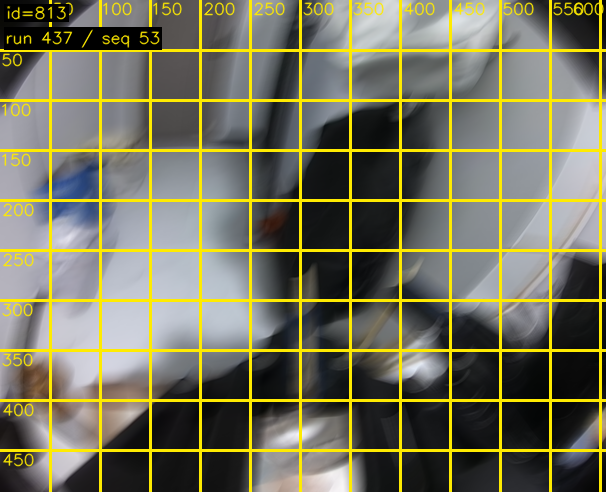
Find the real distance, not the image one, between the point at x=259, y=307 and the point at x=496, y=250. 72.1 centimeters
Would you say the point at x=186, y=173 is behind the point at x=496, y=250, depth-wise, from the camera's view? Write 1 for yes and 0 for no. 1
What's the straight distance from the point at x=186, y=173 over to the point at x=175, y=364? 121.0 centimeters
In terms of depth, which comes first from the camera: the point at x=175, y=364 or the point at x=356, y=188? the point at x=356, y=188
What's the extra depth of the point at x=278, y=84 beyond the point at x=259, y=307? 53.6 centimeters
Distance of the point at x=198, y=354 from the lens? 62.0 centimeters
